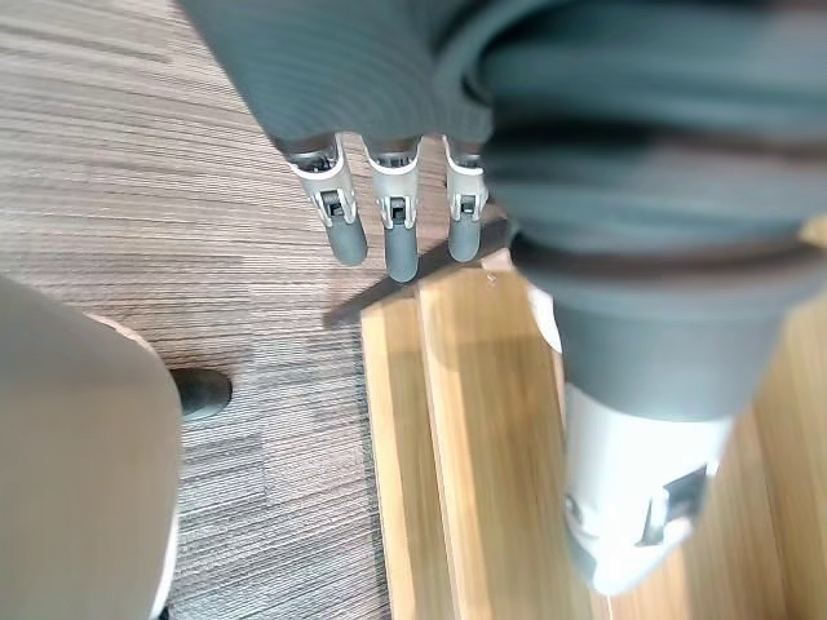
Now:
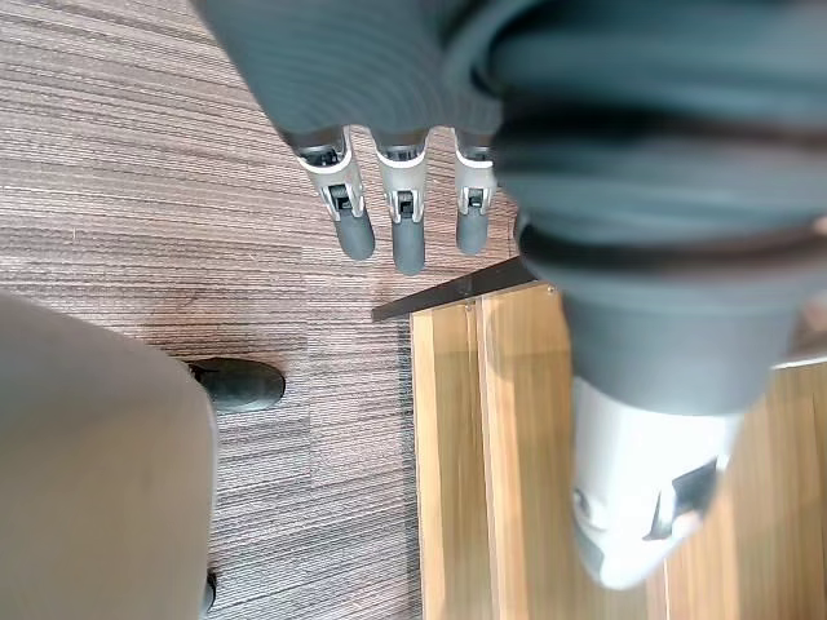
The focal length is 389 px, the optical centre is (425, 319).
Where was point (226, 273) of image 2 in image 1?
[162, 287]
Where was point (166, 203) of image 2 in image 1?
[93, 218]
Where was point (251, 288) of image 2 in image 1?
[190, 301]
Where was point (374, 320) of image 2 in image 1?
[325, 327]
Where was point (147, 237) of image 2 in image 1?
[74, 253]
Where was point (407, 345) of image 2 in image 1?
[361, 350]
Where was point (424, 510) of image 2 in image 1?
[387, 517]
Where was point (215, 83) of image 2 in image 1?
[146, 95]
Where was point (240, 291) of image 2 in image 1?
[178, 305]
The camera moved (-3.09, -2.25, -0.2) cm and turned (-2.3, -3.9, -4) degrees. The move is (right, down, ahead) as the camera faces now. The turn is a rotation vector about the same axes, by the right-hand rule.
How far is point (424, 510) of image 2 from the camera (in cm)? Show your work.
Same point in image 1: (387, 517)
Lens distortion: small
With the camera's turn undone = (387, 517) rotated by (2.3, 3.9, 4) degrees = (401, 495)
Shift in x = 401 - 424 = -23 px
Pixels from centre = 401 - 425 = -24 px
Depth = (focal length × move right - pixels from centre × move ahead) / shift = (389 × (-3.09) - (-24) × (-0.2)) / (-23) = (-1202.01 - 4.8) / (-23) = -1206.81 / (-23) = 52.5 cm
